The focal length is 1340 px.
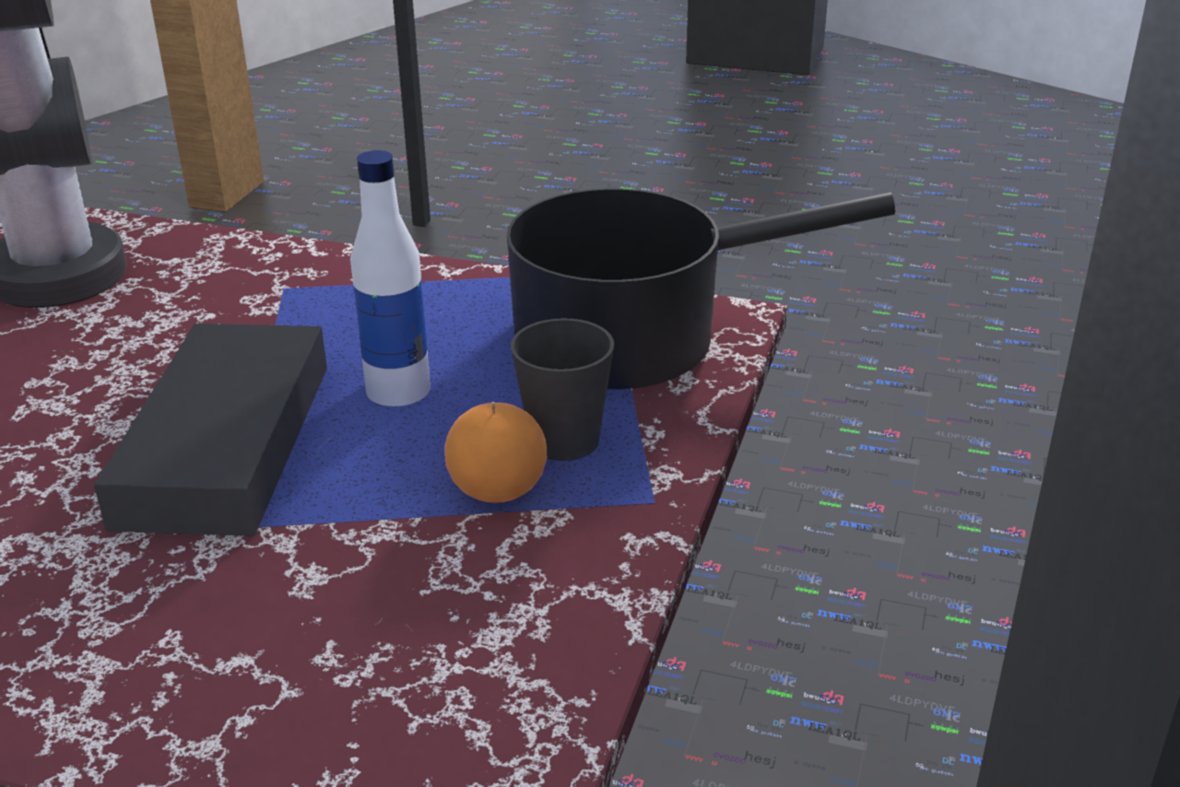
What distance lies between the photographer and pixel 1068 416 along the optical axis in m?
1.22

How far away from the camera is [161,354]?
4.298 feet

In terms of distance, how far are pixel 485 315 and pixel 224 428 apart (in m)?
0.34

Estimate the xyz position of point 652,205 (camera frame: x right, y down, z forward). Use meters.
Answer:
(0.062, -0.189, 1.347)

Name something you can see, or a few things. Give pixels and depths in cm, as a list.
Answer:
- box [214,432]: 111.0 cm
- cup [564,392]: 110.3 cm

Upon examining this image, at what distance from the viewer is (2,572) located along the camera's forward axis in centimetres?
103.6

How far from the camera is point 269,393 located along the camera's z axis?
1159 mm

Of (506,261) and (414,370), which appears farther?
(506,261)

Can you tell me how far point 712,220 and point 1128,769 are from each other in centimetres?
75.7

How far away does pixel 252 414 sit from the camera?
1.13 metres

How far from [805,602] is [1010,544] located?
15.07 inches

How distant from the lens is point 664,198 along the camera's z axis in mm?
1337

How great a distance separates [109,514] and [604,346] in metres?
0.42

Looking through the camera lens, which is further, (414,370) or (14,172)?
(14,172)

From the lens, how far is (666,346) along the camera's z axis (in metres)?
1.24

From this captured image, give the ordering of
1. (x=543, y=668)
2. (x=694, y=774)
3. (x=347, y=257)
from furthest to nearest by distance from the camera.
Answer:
(x=694, y=774) > (x=347, y=257) > (x=543, y=668)

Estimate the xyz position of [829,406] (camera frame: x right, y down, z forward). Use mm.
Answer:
(456, 25, 2557)

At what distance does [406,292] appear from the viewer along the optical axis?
117.2cm
